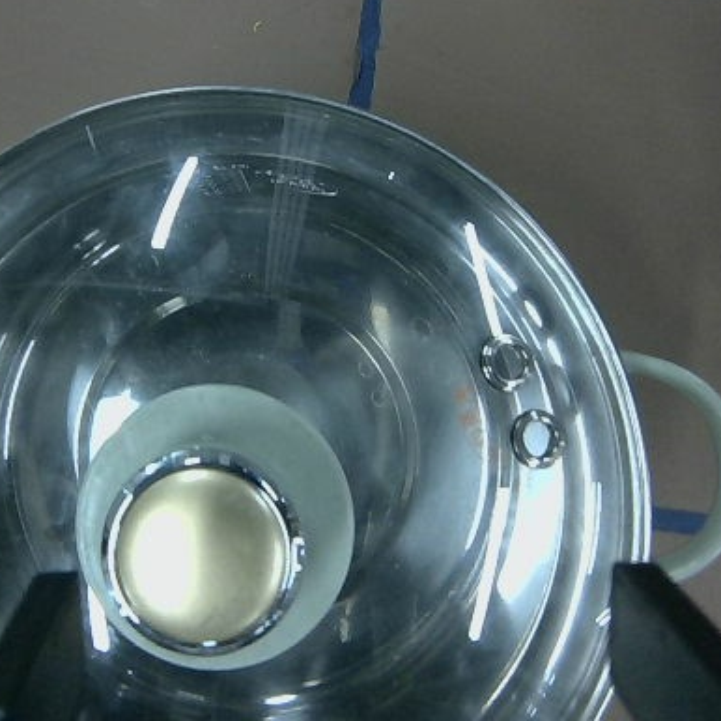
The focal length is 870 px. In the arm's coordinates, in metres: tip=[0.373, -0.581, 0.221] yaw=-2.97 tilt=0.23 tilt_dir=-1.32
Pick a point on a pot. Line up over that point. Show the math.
Pot: pixel (226, 355)
Spot straight below the gripper: (329, 534)
Error right in the picture ≈ -0.034 m
Error up in the picture ≈ 0.048 m
Picture right, in the arm's axes = (cos(yaw), sin(yaw)) = (cos(-2.97), sin(-2.97)) = (-0.985, -0.171)
Picture up, in the arm's axes = (-sin(yaw), cos(yaw)) = (0.171, -0.985)
Move = error right × picture right + error up × picture up = -0.034 × (-0.985, -0.171) + 0.048 × (0.171, -0.985) = (0.042, -0.041) m
New position = tip + move = (0.373, -0.581) + (0.042, -0.041) = (0.415, -0.622) m
Distance to move = √(0.042² + (-0.041)²) = 0.059 m
Already lined up (within 0.02 m)? 0.059 ≥ 0.02, so no
